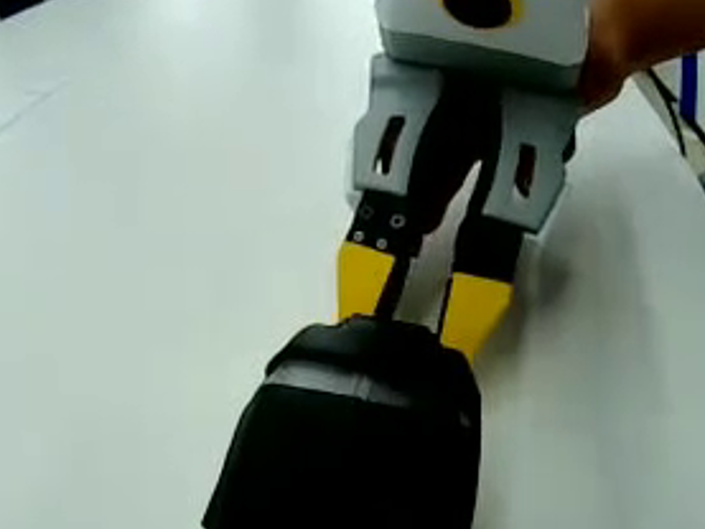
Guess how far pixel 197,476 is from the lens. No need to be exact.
16 centimeters
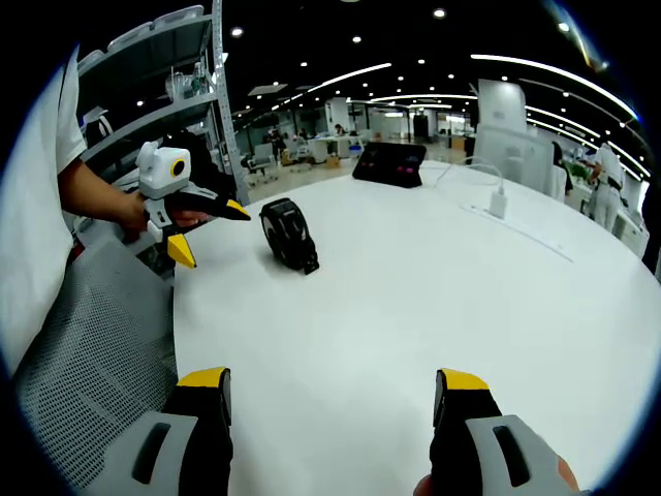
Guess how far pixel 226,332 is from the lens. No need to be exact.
22 centimeters
